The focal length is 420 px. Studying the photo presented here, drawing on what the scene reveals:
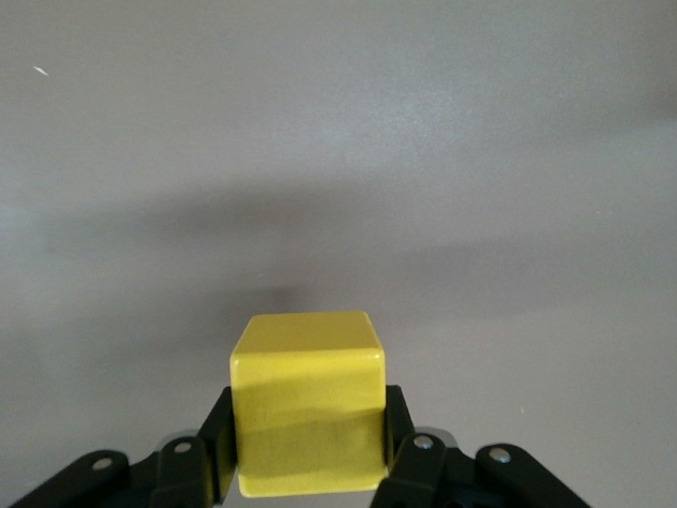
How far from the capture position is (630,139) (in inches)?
10.20

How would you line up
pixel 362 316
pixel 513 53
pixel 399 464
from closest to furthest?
pixel 399 464 → pixel 362 316 → pixel 513 53

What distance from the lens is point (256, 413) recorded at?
13.3cm

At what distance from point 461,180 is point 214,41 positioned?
17.1cm

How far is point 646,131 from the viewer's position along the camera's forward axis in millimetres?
258

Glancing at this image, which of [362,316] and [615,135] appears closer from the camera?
[362,316]

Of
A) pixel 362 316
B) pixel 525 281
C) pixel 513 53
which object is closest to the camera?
pixel 362 316

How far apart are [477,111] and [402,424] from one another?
20.0 centimetres

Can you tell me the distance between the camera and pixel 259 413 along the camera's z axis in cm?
13.3

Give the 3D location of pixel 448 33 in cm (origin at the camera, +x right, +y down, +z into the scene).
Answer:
(6.5, -13.1, 24.5)

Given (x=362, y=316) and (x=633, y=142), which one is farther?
(x=633, y=142)

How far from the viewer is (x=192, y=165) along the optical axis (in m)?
0.257

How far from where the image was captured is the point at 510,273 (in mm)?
275

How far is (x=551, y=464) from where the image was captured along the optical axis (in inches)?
11.97

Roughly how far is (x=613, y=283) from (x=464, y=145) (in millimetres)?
140

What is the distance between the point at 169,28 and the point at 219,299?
0.167 m

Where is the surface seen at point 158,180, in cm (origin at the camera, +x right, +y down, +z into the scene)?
(-11.3, -4.6, 25.8)

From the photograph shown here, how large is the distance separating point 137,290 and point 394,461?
8.74 inches

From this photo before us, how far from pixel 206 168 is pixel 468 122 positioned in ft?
0.541

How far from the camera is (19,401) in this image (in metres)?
0.285

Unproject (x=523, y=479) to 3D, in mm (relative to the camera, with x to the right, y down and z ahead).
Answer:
(44, 53, 97)

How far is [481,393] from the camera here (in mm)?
291
